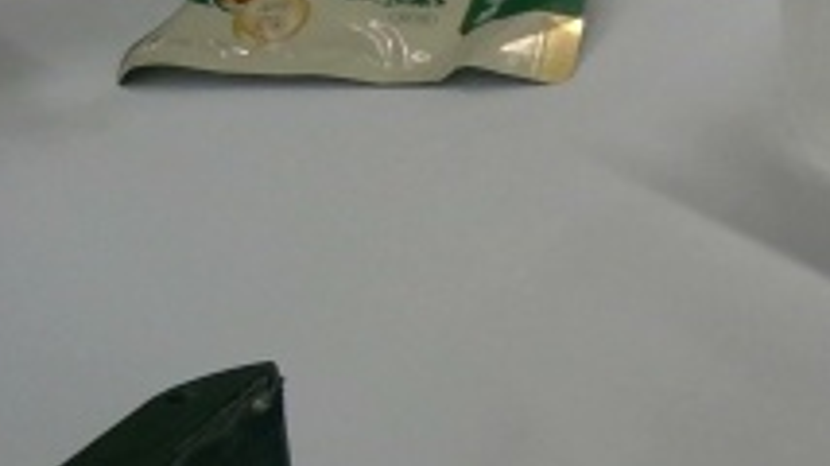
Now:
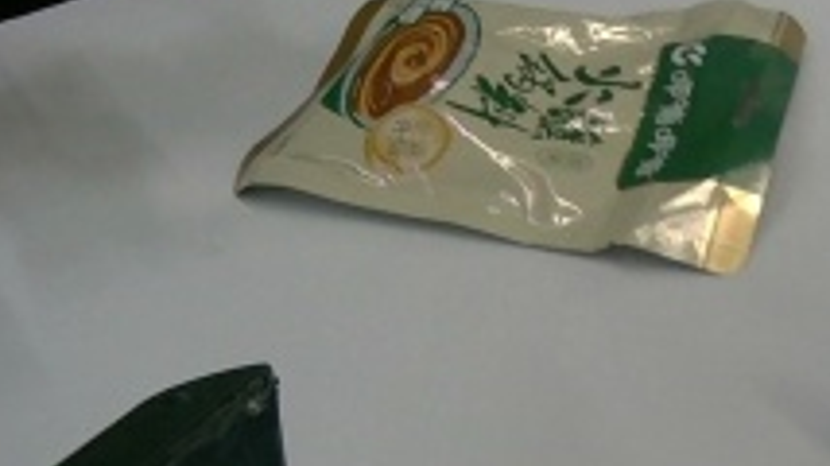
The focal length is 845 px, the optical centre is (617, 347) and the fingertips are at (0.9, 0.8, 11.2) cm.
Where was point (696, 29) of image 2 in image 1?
out of view
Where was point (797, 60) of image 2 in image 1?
out of view
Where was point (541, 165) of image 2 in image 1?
[392, 24]
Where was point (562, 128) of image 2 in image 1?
out of view
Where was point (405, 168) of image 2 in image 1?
[271, 39]
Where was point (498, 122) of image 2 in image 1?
out of view
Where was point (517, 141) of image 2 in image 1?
[371, 9]
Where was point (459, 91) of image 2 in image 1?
out of view
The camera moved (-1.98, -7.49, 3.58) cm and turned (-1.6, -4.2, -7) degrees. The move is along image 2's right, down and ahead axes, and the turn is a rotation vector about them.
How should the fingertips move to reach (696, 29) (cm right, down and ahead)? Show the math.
Same point in image 1: out of view, so can't triangulate
Depth by eye: about 29.9 cm
Right of the camera = (x - centre x) * depth / focal length = (696 - 617) * 29.9 / 845 = 2.8 cm
Down from the camera = (y - centre y) * depth / focal length = (29 - 347) * 29.9 / 845 = -11.3 cm
From the fingertips = (right, down, depth) - fingertips = (2.8, -11.3, 29.9) - (0.9, 0.8, 11.2) = (1.9, -12.1, 18.7) cm
Between the fingers? no
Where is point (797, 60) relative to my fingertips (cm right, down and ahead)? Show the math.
Same point in image 1: out of view, so can't triangulate
Depth by eye: about 29.0 cm
Right of the camera = (x - centre x) * depth / focal length = (797 - 617) * 29.0 / 845 = 6.2 cm
Down from the camera = (y - centre y) * depth / focal length = (60 - 347) * 29.0 / 845 = -9.8 cm
From the fingertips = (right, down, depth) - fingertips = (6.2, -9.8, 29.0) - (0.9, 0.8, 11.2) = (5.3, -10.6, 17.8) cm
Between the fingers? no
